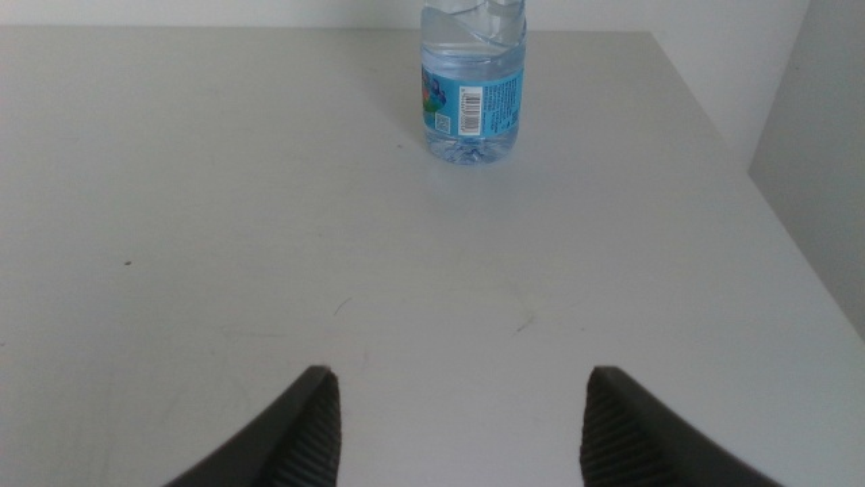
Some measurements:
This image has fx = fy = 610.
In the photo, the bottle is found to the right of the gripper.
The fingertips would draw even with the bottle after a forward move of 11 in.
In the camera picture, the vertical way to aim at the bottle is up.
